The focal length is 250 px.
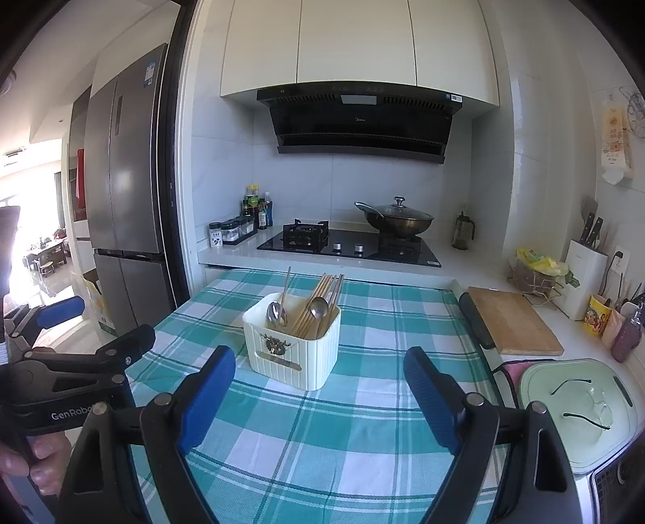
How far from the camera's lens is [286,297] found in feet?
1.717

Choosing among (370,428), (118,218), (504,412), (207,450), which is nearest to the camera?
(504,412)

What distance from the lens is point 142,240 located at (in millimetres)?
965

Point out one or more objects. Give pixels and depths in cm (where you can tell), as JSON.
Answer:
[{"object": "lidded wok", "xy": [396, 220], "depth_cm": 92.7}, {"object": "chopping board", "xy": [512, 319], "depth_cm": 49.5}, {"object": "hob", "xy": [351, 245]}]

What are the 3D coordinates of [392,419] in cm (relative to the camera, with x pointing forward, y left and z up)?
(36.6, -12.8, -24.3)

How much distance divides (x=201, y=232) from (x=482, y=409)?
3.646ft

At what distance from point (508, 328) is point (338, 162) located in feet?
3.790

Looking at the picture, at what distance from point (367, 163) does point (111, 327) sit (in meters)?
2.215

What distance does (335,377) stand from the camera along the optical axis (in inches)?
18.32

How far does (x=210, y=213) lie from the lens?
1.030m

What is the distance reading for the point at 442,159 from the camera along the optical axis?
104.3cm

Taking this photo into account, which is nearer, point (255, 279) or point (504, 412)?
point (504, 412)

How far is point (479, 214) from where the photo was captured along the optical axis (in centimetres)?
99.9

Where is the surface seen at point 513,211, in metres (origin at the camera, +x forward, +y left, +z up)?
(0.709, -0.751, 0.260)

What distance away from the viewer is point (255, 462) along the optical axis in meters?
0.286

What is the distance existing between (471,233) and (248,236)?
3.740ft

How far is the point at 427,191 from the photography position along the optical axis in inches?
47.47
